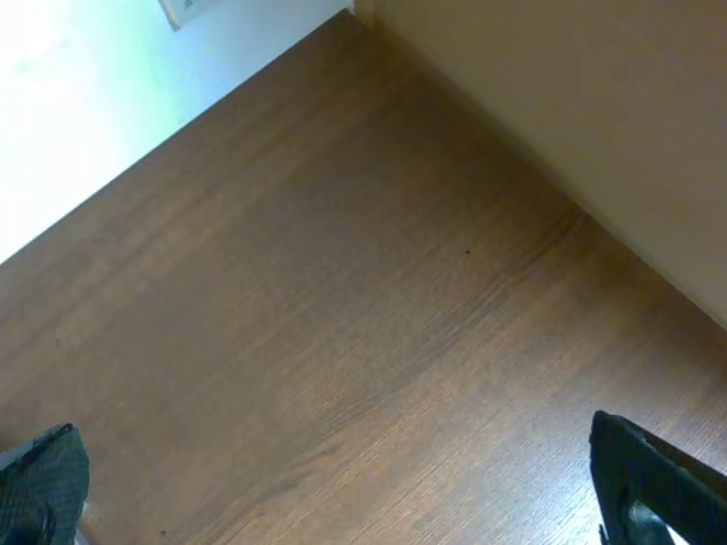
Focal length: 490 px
### How far does the spot at pixel (199, 274) lie from the point of view of this shot?
55.0 cm

### Give me the direct distance from the spot at pixel (691, 365) to the spot at pixel (193, 155).
59.7 cm

### Which one is less deep in the scene, the spot at pixel (193, 155) or the spot at pixel (73, 494)?
the spot at pixel (73, 494)

